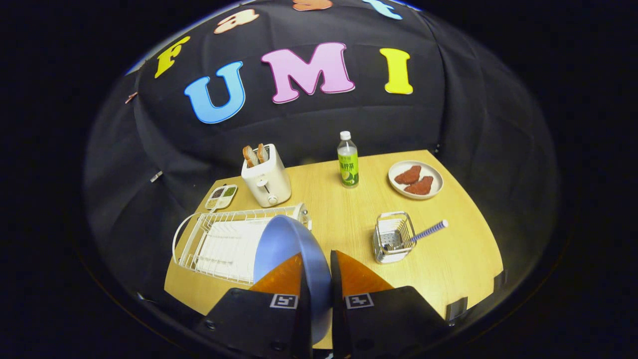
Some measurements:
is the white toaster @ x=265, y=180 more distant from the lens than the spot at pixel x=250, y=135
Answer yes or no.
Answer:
No
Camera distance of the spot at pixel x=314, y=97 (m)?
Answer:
0.563 m
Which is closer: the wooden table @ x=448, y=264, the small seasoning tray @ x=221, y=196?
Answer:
The wooden table
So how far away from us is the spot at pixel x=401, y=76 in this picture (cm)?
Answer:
50.7 cm
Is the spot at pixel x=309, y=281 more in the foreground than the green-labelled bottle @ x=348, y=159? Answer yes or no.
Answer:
Yes
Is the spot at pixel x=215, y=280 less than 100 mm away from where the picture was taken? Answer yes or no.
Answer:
No
